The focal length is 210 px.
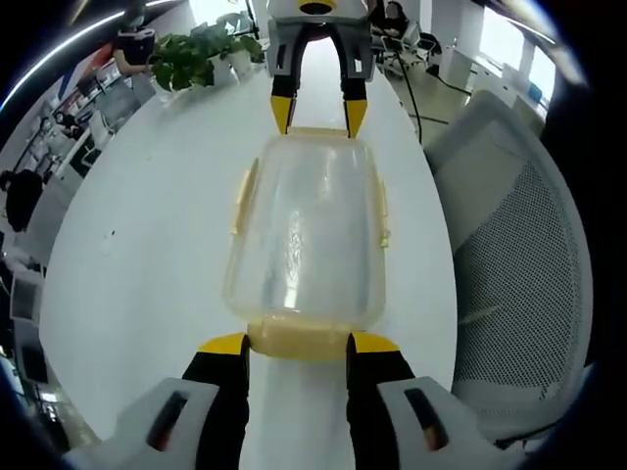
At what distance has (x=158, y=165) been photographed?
1.182 feet

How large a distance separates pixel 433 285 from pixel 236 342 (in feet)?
0.691

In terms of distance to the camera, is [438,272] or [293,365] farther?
[438,272]

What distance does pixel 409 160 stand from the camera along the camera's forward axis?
0.961 feet

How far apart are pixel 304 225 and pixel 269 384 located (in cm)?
16.5

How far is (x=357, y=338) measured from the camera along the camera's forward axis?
0.098m

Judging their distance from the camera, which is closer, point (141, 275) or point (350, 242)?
point (350, 242)

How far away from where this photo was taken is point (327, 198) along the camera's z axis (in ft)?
0.634

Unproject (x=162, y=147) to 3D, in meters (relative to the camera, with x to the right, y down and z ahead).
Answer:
(-0.370, -0.229, 0.399)

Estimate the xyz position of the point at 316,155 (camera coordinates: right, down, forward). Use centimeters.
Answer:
(1.0, -8.5, 20.3)

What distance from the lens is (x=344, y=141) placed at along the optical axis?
19.7cm

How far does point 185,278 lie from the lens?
0.766ft

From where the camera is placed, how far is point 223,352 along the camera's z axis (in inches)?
3.20

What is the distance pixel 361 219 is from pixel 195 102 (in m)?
0.674

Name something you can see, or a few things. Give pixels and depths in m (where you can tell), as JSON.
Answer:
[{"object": "clear plastic food container", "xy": [306, 230]}, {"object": "potted plant", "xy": [196, 54]}, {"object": "white mesh office chair", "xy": [514, 255]}, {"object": "white table", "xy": [146, 245], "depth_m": 0.266}]

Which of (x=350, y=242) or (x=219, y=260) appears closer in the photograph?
(x=350, y=242)

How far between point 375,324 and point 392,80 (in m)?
3.203

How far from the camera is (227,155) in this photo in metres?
0.334
